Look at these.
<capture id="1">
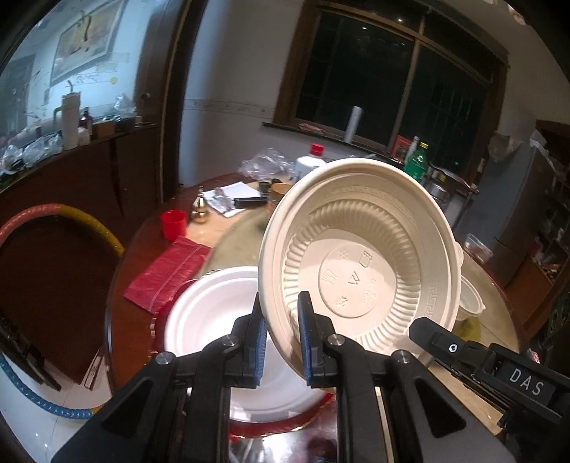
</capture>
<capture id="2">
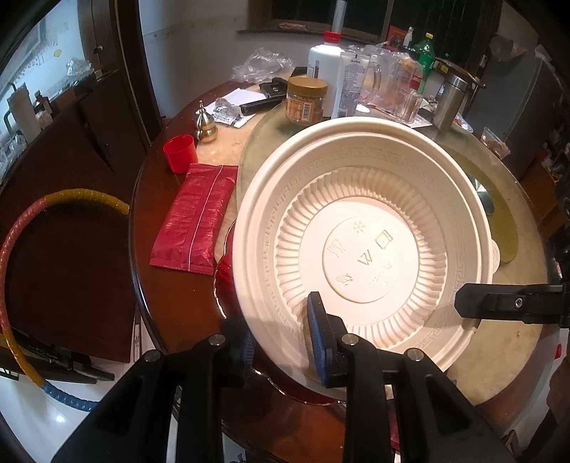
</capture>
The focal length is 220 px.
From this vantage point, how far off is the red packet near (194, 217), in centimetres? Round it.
26

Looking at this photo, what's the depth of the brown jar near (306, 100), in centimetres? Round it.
31

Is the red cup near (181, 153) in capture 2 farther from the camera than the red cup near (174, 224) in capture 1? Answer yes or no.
No.

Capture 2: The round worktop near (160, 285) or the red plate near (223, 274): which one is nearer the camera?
red plate

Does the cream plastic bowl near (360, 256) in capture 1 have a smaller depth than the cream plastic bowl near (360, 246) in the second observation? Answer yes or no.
No.

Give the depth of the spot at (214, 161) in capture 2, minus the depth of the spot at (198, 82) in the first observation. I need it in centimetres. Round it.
-95

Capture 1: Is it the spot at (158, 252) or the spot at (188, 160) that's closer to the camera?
spot at (158, 252)

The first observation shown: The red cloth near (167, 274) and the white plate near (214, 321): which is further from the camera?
red cloth

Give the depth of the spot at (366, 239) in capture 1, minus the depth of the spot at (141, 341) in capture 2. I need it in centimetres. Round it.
-64

